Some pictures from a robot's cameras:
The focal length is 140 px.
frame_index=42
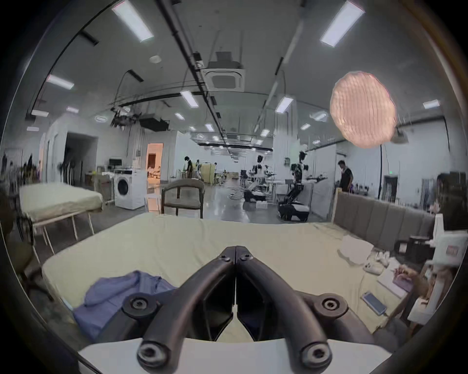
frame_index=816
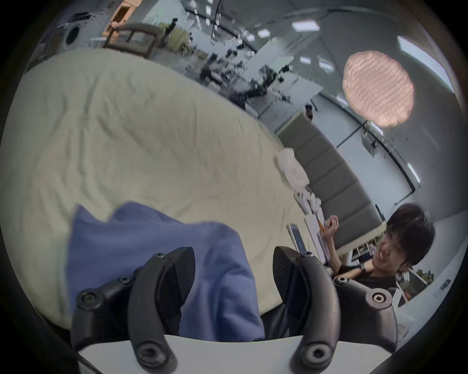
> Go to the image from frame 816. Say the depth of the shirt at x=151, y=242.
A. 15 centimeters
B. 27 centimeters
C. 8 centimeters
A. 15 centimeters
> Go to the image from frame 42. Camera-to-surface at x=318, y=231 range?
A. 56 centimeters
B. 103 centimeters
B. 103 centimeters
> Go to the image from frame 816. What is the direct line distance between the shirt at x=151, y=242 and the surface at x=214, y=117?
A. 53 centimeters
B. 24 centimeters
A. 53 centimeters
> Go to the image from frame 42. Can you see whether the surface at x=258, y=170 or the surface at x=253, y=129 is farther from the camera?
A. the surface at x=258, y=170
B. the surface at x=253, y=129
B. the surface at x=253, y=129
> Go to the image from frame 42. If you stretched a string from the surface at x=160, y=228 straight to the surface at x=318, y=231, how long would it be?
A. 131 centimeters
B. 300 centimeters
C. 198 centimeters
A. 131 centimeters
